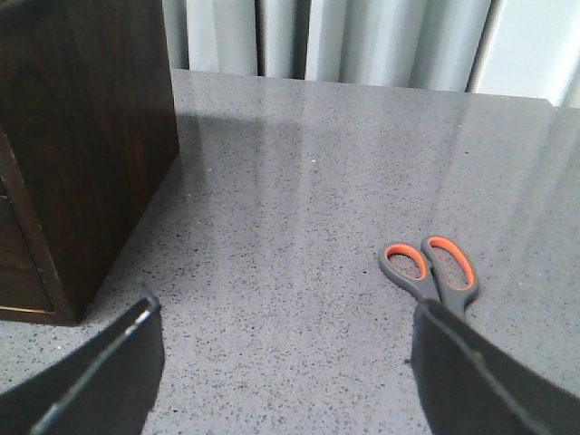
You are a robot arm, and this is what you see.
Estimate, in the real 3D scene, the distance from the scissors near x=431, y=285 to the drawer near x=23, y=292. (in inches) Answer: 11.7
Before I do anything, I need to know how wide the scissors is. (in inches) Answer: 3.0
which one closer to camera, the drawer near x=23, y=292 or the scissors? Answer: drawer
